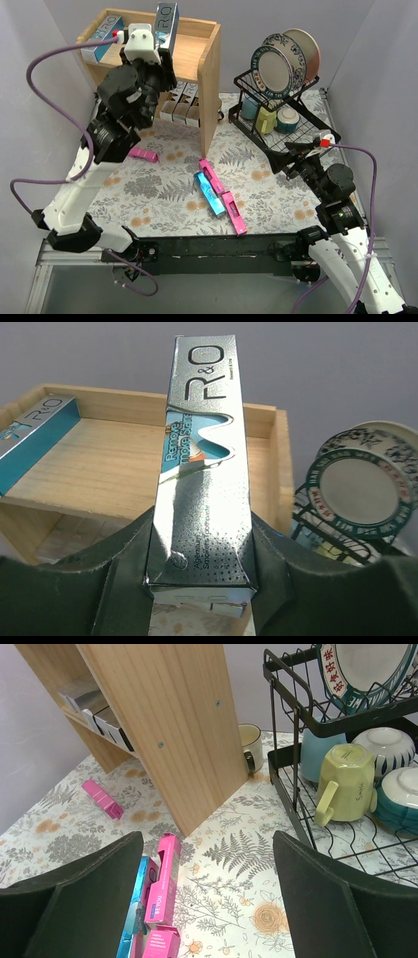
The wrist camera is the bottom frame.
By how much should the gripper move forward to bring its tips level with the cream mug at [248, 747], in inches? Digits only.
14.0
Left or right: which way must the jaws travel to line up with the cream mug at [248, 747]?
right
